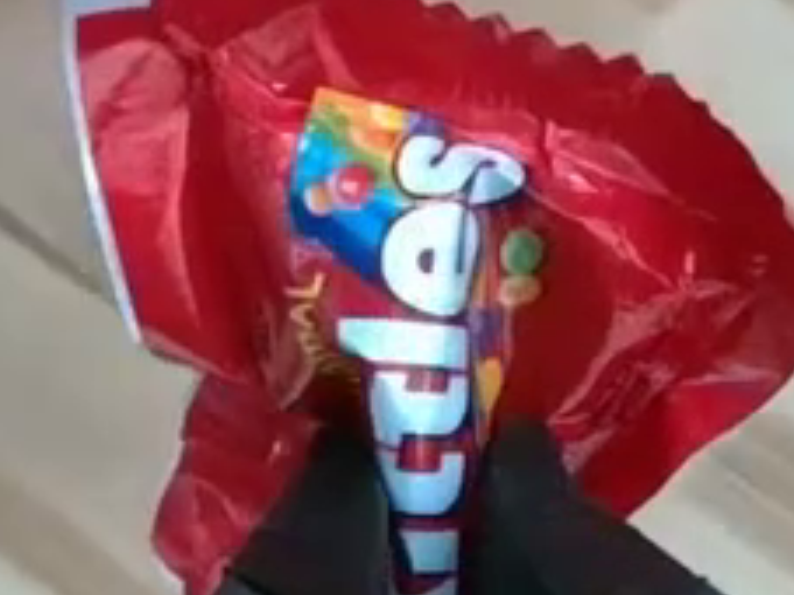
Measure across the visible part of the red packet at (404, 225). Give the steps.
Actual size ≈ 6.3 cm
Opposite edges: (184, 579), (525, 32)
Apparent size = √((525 - 184)² + (579 - 32)²) = 645 px
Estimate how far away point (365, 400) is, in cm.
9.8
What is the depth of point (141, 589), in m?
0.173
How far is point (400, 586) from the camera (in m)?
0.097
